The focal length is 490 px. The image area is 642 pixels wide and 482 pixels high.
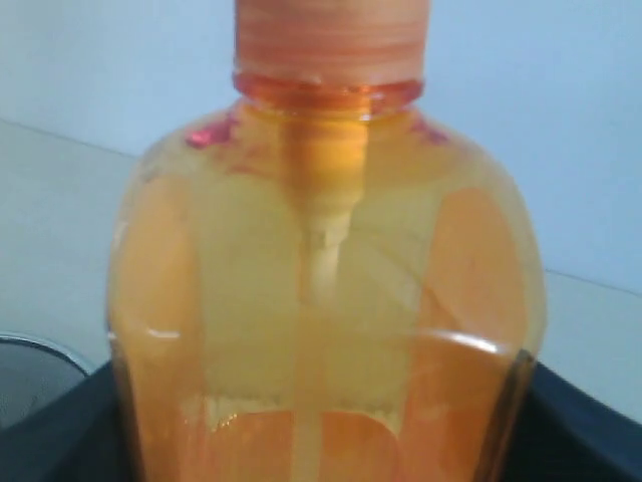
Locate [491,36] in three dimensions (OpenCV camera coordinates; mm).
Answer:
(130, -140, 377)

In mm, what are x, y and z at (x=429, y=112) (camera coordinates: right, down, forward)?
(96, -95, 433)

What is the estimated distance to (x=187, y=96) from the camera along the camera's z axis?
0.558 m

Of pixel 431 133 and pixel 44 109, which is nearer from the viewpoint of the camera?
pixel 431 133

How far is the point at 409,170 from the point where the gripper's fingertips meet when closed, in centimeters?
33.5

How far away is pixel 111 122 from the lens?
639 mm

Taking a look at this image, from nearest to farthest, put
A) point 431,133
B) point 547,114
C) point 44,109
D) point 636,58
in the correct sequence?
1. point 636,58
2. point 547,114
3. point 431,133
4. point 44,109

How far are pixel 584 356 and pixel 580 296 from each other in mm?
74

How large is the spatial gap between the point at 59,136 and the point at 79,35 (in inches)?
7.28

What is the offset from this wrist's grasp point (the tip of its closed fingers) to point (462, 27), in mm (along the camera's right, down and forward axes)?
(111, -181, 263)

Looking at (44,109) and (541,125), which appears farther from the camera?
(44,109)

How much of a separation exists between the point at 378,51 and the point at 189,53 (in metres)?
0.213

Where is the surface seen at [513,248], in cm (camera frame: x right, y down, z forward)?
(17.3, 2.4, 44.5)

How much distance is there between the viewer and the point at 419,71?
41.8 cm

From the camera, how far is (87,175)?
634 millimetres

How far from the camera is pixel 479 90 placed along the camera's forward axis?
1.320 ft

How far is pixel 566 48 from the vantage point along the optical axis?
1.177ft

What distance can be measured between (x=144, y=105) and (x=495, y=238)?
0.425m

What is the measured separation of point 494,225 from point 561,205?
5.6cm

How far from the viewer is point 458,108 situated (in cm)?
41.9

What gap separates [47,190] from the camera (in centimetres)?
60.0

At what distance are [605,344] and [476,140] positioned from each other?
190mm

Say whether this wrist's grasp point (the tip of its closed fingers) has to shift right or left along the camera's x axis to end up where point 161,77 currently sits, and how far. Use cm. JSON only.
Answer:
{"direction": "left", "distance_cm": 17.8}

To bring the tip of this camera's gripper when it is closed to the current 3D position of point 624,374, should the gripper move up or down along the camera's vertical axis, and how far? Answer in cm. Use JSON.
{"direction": "down", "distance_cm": 7.8}

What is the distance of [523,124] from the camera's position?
40.1cm

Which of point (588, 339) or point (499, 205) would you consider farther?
point (499, 205)

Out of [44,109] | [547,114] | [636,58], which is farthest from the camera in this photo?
[44,109]
